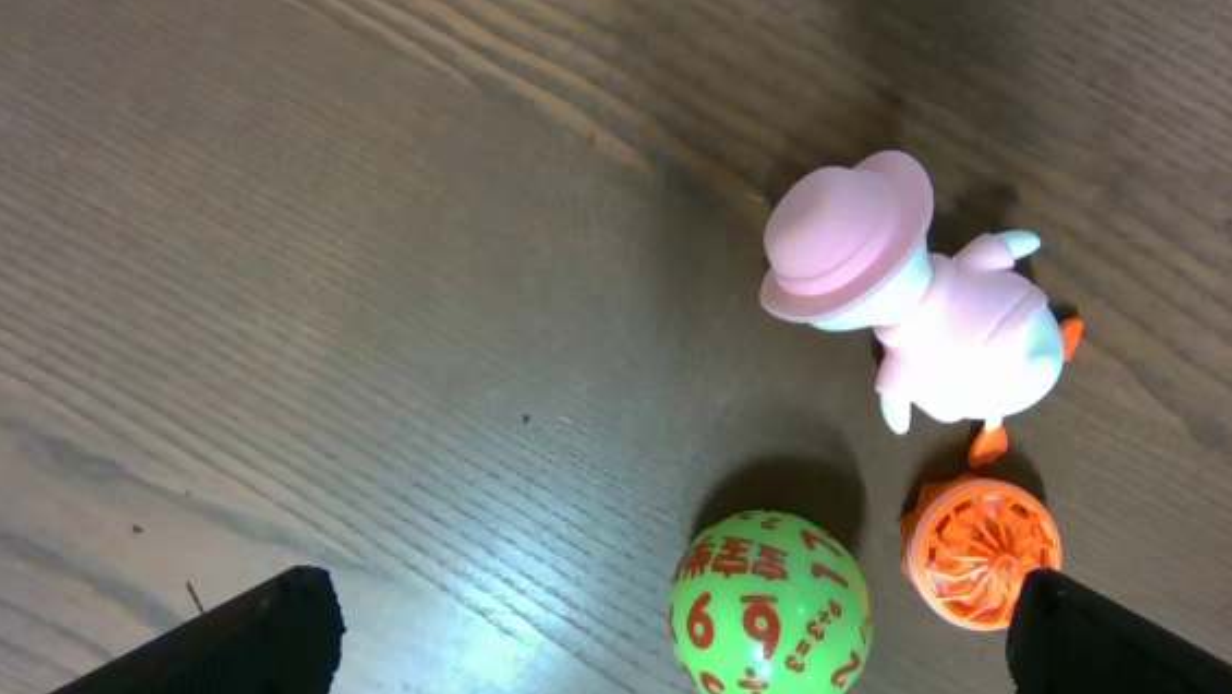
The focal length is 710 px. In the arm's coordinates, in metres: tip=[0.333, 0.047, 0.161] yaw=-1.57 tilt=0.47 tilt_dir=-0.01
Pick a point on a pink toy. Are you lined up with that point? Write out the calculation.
Pink toy: pixel (977, 343)
Where the gripper would land: (653, 452)
Gap right in the picture ≈ 0.102 m
Gap up in the picture ≈ 0.040 m
Picture right, in the arm's axes = (cos(yaw), sin(yaw)) = (cos(-1.57), sin(-1.57)) = (0.001, -1.000)
Picture up, in the arm's axes = (-sin(yaw), cos(yaw)) = (1.000, 0.001)
Move = gap right * picture right + gap up * picture up = 0.102 * (0.001, -1.000) + 0.040 * (1.000, 0.001) = (0.040, -0.102) m
New position = tip + move = (0.333, 0.047) + (0.040, -0.102) = (0.373, -0.055) m
Distance to move = sqrt(0.040^2 + (-0.102)^2) = 0.110 m
Lined up (within 0.02 m)? 0.110 >= 0.02, so no
